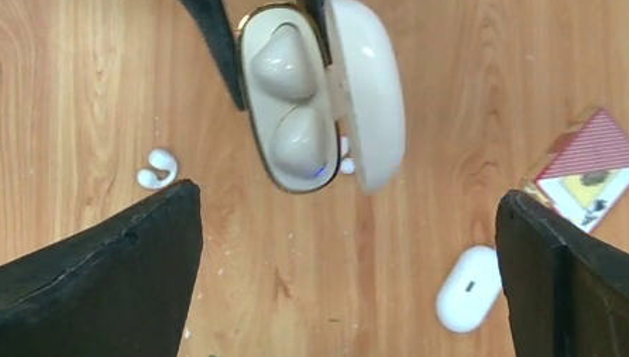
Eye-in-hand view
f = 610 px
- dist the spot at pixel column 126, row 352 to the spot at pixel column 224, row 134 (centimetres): 34.1
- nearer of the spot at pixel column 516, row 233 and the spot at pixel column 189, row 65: spot at pixel column 516, row 233
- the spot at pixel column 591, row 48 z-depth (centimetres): 48.6
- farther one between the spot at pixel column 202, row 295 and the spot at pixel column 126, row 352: spot at pixel column 202, row 295
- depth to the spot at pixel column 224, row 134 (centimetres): 44.2
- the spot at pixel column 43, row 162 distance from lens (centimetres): 42.4
